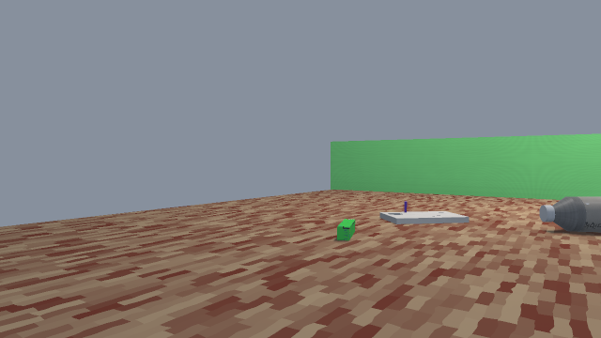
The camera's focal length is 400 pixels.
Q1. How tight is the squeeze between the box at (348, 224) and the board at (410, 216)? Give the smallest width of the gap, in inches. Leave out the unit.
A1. 5

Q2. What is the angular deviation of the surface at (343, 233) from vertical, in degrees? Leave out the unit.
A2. 0

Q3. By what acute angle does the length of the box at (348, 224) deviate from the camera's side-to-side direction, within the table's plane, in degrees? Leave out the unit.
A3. 77

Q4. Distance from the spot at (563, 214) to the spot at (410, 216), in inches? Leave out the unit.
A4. 10

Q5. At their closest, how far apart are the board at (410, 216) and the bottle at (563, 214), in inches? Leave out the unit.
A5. 5

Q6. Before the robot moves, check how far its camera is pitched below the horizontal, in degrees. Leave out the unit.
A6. 1

